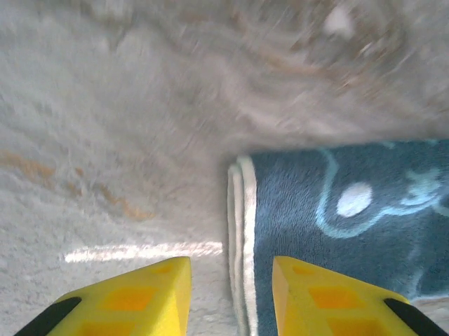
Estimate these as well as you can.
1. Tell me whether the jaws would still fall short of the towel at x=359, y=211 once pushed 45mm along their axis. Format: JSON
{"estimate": true}
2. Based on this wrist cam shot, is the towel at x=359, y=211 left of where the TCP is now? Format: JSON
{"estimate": false}
